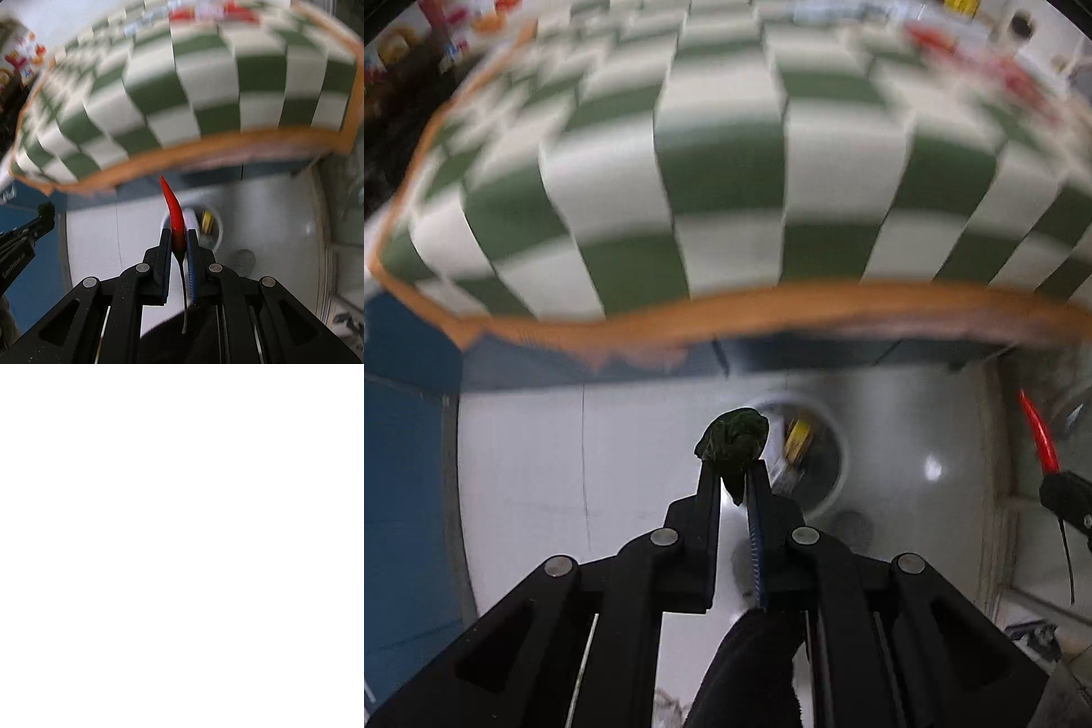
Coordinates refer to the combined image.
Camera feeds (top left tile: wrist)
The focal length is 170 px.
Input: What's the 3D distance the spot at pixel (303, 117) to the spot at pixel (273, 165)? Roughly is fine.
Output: Approximately 39 cm.
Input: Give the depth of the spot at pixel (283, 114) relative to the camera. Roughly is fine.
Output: Approximately 25 cm.
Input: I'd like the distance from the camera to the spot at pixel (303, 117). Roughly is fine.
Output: Approximately 25 cm.
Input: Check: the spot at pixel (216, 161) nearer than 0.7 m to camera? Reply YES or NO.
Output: YES.
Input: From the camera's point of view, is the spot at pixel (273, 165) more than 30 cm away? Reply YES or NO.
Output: YES.
